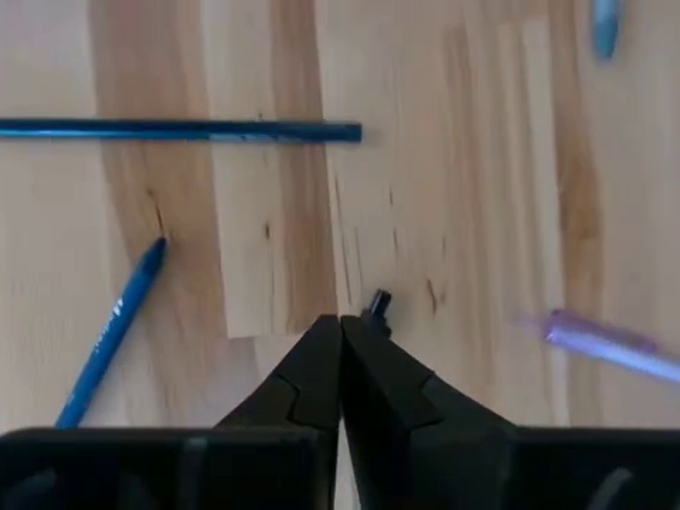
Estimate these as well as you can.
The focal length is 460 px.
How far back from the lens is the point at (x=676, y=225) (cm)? Close to 19.6 cm.
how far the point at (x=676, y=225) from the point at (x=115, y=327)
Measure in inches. roughly 9.1 in
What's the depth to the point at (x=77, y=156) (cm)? It's about 18.2 cm away.
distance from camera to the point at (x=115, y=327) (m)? It's 0.178 m away.
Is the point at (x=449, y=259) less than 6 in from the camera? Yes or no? no
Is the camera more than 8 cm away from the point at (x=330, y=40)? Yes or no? yes
